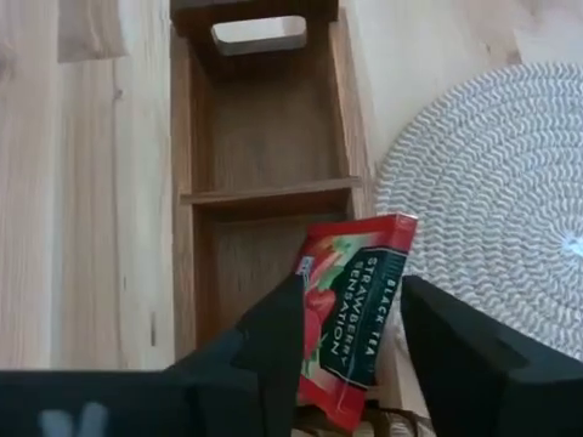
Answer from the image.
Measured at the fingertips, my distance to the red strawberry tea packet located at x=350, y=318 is 2.0 centimeters.
